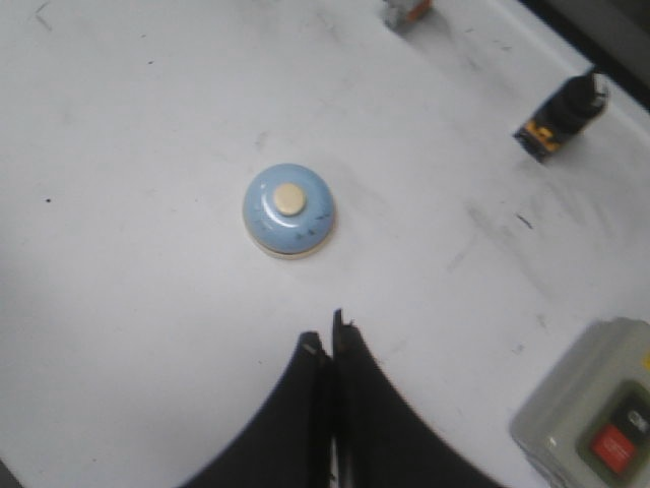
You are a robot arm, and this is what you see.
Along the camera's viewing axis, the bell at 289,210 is 12 inches out.
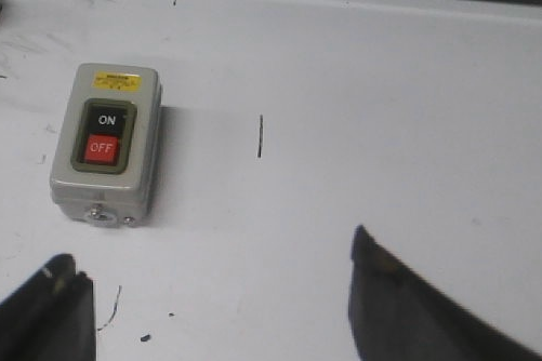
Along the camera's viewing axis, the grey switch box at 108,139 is 13 inches out.
